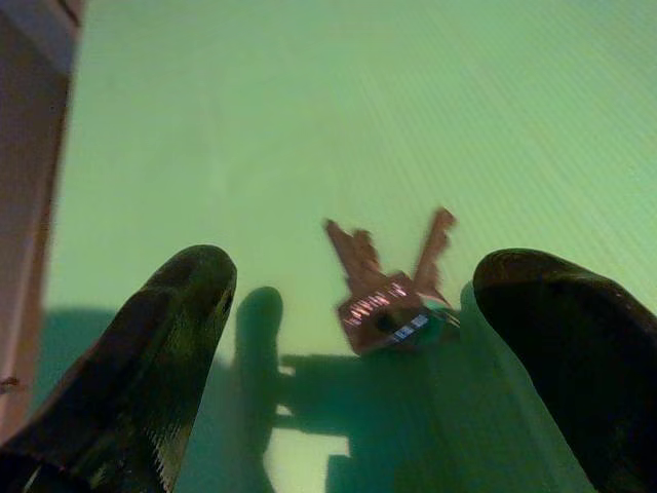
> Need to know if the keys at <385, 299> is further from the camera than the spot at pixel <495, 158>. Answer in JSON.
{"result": false}
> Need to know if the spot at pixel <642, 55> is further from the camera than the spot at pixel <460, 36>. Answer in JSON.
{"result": false}
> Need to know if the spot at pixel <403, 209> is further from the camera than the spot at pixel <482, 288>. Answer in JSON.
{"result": true}
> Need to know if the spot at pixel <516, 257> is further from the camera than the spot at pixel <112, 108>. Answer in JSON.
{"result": false}
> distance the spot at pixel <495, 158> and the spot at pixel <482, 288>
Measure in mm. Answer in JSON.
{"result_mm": 69}
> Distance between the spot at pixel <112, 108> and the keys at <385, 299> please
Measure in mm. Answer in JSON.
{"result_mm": 183}
